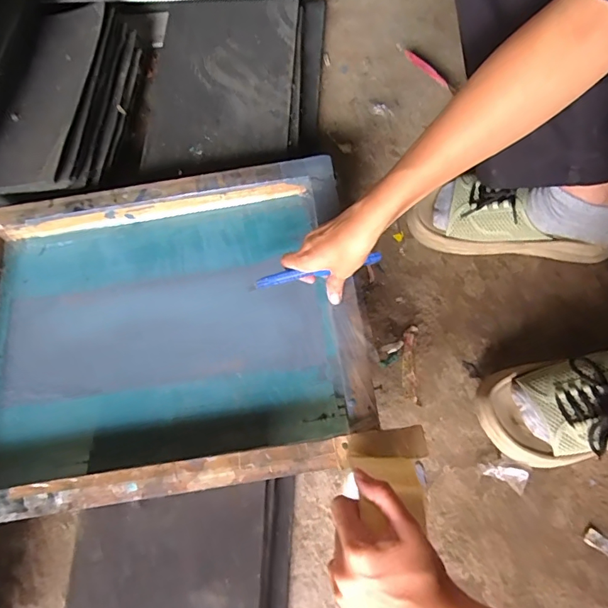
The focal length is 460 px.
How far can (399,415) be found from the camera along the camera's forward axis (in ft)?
1.772

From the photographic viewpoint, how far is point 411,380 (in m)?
0.548

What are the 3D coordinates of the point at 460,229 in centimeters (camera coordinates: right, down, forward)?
(19.2, -9.2, 55.4)

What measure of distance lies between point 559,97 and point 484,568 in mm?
444

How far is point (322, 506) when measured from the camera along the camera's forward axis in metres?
0.517

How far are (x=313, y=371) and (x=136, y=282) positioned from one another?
0.786 feet

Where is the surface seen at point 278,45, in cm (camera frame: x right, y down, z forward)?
(-3.8, -38.4, 65.5)

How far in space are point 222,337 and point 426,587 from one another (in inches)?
12.35

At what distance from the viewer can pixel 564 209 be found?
1.584 ft

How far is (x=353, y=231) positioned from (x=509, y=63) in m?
0.175

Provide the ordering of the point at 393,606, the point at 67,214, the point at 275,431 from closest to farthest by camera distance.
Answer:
the point at 393,606
the point at 275,431
the point at 67,214

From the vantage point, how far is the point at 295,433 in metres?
0.497

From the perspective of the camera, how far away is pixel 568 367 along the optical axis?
1.547ft

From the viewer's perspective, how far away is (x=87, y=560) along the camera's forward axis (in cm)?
46.5

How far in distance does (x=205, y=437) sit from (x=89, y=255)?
272 mm

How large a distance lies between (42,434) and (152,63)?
603 millimetres

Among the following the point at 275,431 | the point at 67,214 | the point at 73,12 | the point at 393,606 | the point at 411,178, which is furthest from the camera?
the point at 73,12

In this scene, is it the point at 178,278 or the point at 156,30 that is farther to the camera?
the point at 156,30

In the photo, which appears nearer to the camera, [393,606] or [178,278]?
[393,606]

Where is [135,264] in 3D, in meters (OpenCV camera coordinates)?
(-0.207, -0.050, 0.564)

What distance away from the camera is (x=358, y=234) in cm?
40.9

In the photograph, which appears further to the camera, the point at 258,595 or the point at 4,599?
the point at 4,599

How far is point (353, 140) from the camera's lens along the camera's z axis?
65.3cm
